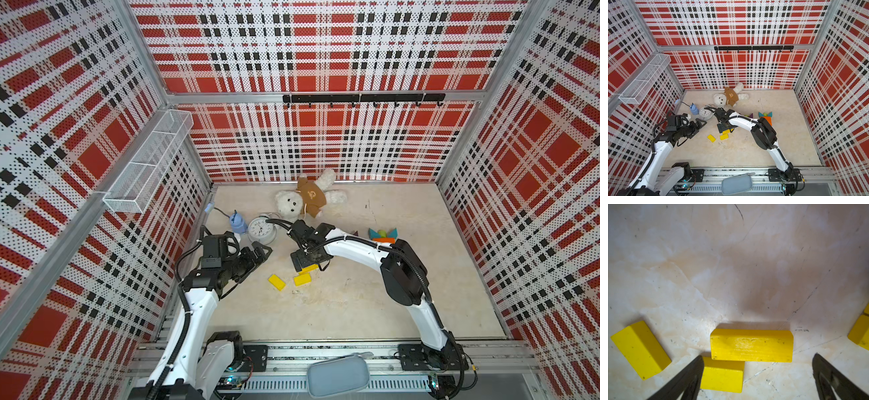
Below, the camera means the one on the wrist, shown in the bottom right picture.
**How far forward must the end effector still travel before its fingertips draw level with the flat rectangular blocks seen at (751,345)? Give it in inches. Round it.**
1

